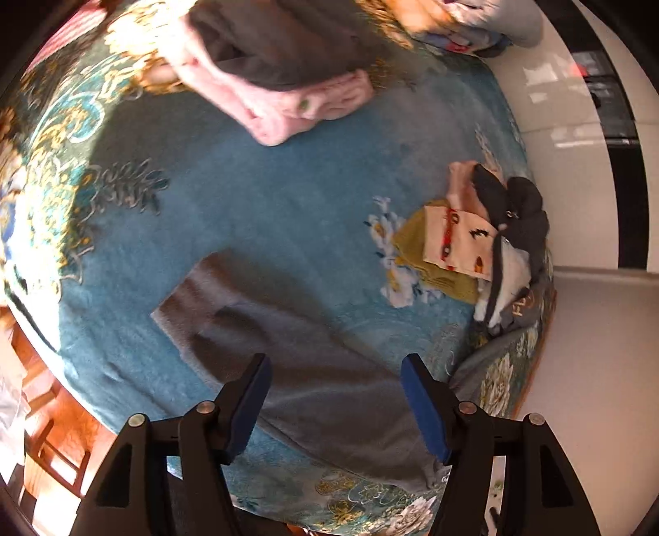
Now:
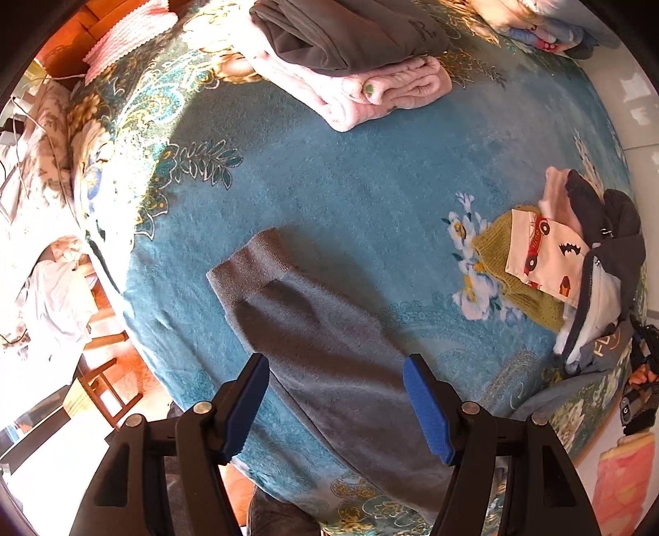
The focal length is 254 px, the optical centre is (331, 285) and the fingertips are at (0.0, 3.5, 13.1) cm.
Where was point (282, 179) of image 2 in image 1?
[213, 199]
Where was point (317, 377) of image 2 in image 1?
[281, 392]
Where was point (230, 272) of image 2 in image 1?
[178, 307]
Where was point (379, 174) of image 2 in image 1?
[306, 186]
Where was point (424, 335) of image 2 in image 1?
[362, 330]
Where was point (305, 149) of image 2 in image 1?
[233, 166]
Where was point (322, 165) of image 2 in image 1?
[251, 182]
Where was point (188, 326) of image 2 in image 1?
[140, 373]
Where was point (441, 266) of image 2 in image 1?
[367, 266]
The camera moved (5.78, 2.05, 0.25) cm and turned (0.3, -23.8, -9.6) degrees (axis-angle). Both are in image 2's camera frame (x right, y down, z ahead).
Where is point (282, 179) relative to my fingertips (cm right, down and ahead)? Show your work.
Same point in image 1: (213, 199)
Lens distortion: too large to triangulate
Depth by eye ~ 28.8 cm
Right of the camera ~ -6.1 cm
Down from the camera ~ -13.1 cm
From the fingertips = (right, down, depth) - fingertips = (-6.1, -13.1, 28.8) - (0.0, 3.5, 13.1) = (-6.1, -16.6, 15.7) cm
Would the fingertips close on that exact spot? no
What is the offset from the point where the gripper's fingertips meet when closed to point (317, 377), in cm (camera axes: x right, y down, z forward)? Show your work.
Same point in image 1: (281, 392)
Lens distortion: too large to triangulate
Depth by eye ~ 31.3 cm
Right of the camera ~ -1.8 cm
Down from the camera ~ 11.9 cm
From the fingertips = (right, down, depth) - fingertips = (-1.8, 11.9, 31.3) - (0.0, 3.5, 13.1) = (-1.8, 8.4, 18.2) cm
Would the fingertips close on that exact spot? no
